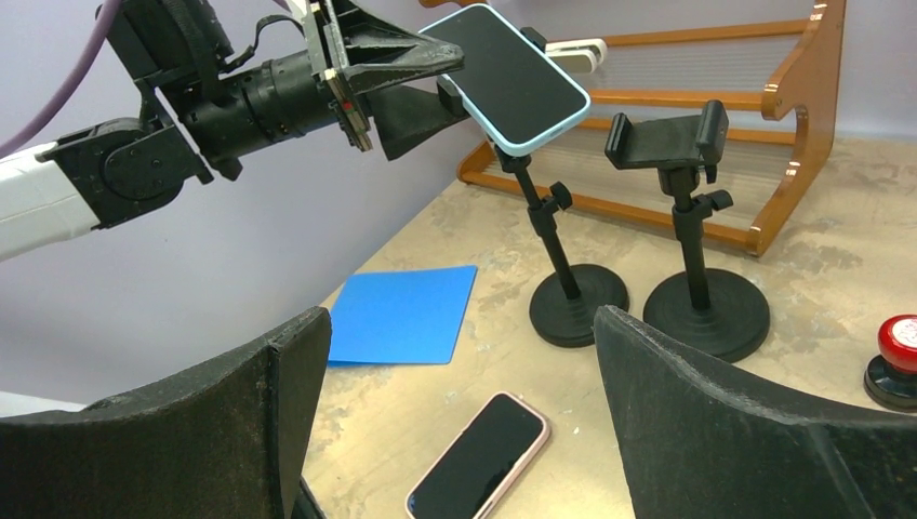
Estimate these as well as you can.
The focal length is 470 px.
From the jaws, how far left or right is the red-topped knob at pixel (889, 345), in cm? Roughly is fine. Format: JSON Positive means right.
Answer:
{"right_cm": 29}
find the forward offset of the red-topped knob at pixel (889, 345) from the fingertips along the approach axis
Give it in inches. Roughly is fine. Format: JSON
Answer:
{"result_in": 3}
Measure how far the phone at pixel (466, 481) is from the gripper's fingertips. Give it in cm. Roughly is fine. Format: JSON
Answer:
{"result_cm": 34}
